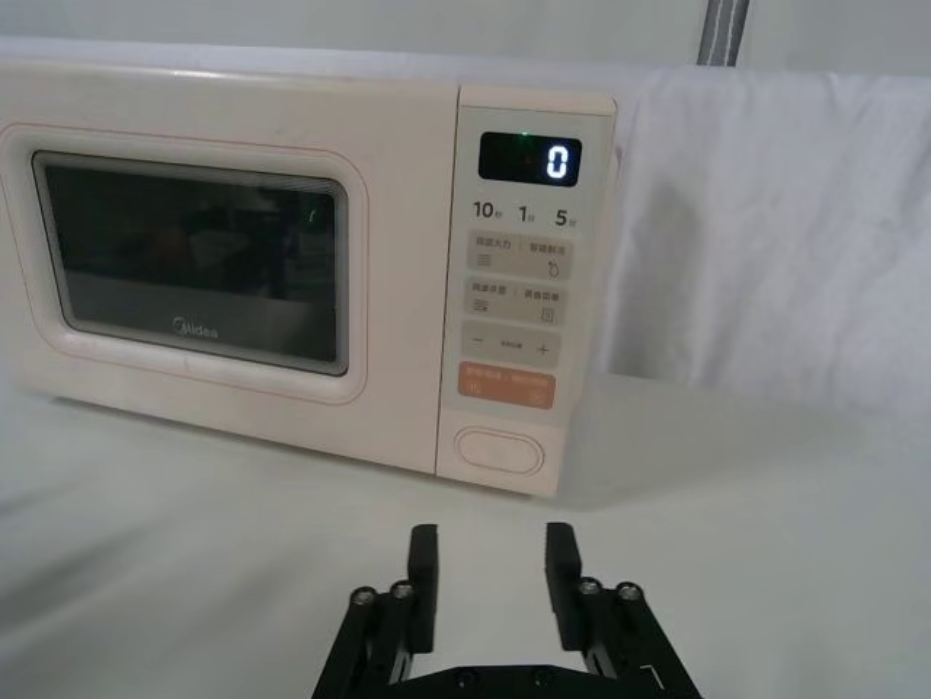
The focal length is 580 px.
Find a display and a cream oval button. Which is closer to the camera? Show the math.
Display: pixel (528, 159), depth ≈ 29.8 cm
Cream oval button: pixel (496, 450), depth ≈ 36.5 cm
Comparison: 29.8 < 36.5
Closer to the camera: display
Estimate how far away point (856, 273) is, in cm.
58.8
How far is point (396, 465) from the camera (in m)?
0.39
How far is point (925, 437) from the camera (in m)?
0.52
